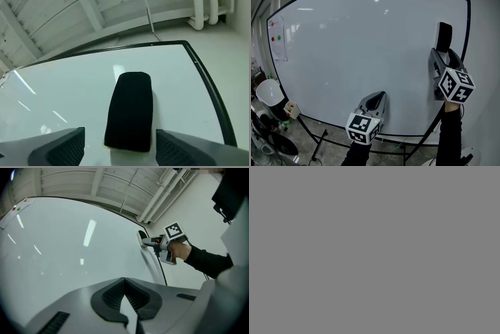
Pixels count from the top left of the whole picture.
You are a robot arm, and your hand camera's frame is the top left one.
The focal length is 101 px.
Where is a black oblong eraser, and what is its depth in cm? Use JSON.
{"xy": [131, 105], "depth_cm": 12.7}
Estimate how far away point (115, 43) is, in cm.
129.6
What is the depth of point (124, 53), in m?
0.282
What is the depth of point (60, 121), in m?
0.145
